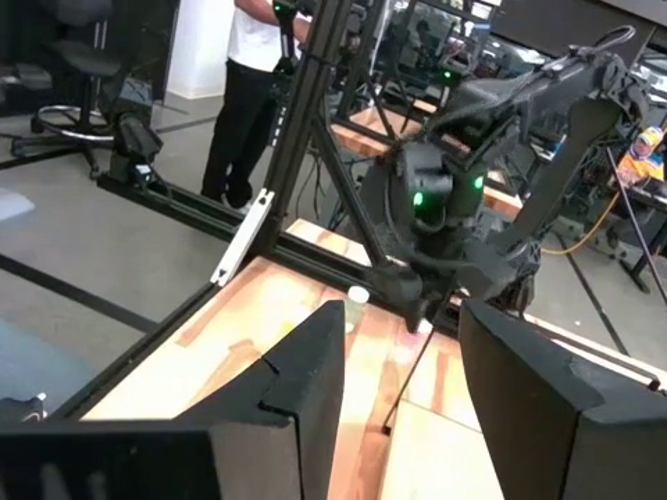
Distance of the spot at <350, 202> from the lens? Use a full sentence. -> In camera coordinates, the spot at <350, 202> has a depth of 0.639 meters.
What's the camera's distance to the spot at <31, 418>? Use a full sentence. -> In camera coordinates, the spot at <31, 418> has a depth of 0.326 meters.
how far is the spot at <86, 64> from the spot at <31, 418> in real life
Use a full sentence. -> The straight-line distance between the spot at <31, 418> and the spot at <86, 64> is 2.602 meters.
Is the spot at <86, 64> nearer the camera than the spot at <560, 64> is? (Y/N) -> N
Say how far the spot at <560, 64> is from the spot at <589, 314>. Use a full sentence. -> The spot at <560, 64> and the spot at <589, 314> sit about 2.989 meters from each other.
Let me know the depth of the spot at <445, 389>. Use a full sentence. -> The spot at <445, 389> has a depth from the camera of 0.562 meters.
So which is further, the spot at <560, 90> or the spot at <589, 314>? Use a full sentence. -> Between the spot at <560, 90> and the spot at <589, 314>, the greater distance from the camera belongs to the spot at <589, 314>.
